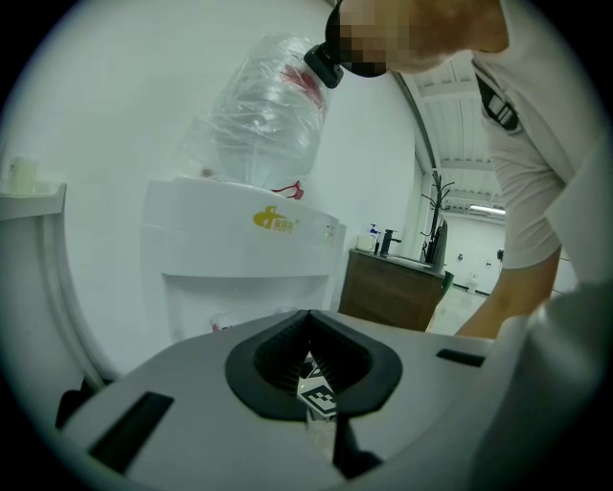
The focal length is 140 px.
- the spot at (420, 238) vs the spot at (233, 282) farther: spot at (420, 238)
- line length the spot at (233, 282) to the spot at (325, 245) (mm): 144
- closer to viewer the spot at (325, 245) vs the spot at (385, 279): spot at (325, 245)
